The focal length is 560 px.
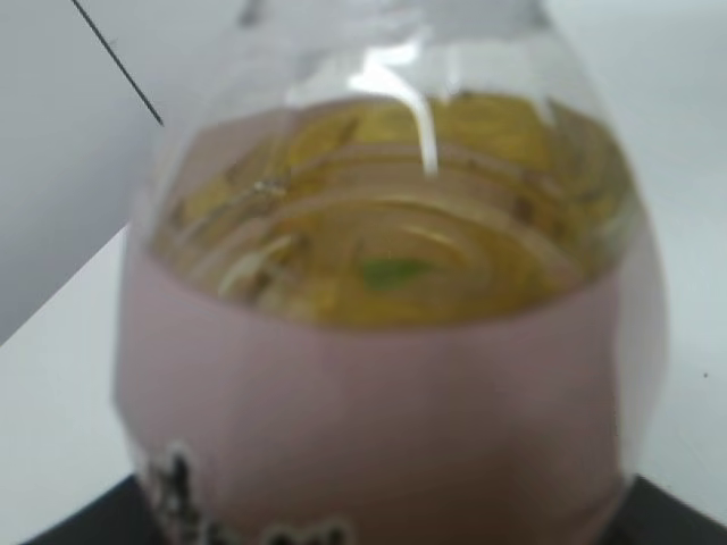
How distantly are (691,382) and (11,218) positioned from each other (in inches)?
14.59

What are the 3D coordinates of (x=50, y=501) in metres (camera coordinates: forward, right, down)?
(0.200, -0.113, 0.087)

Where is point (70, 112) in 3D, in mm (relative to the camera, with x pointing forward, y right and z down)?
(363, -191, -93)

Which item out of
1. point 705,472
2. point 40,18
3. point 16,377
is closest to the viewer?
point 705,472

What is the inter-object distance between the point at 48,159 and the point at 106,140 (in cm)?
3.9

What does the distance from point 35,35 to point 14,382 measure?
8.45 inches

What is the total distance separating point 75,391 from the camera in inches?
9.20

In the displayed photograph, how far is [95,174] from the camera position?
383mm

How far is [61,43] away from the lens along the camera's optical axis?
35.0cm

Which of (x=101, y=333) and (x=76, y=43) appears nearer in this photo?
(x=101, y=333)

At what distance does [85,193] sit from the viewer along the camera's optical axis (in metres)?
0.38

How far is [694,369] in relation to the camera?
17.2 cm

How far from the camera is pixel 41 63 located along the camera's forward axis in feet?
1.12

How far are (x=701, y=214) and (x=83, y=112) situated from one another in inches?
14.09

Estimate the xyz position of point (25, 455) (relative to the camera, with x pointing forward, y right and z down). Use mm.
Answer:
(215, -131, 76)

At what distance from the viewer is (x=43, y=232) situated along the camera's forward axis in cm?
36.5

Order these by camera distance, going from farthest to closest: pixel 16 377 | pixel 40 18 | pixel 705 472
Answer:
pixel 40 18 → pixel 16 377 → pixel 705 472

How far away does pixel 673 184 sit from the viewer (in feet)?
0.74

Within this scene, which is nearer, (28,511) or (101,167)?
(28,511)

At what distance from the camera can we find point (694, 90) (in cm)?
26.2

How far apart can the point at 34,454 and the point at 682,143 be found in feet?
0.95

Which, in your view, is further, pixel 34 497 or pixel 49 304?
pixel 49 304

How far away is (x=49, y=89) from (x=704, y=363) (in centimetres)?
37.6
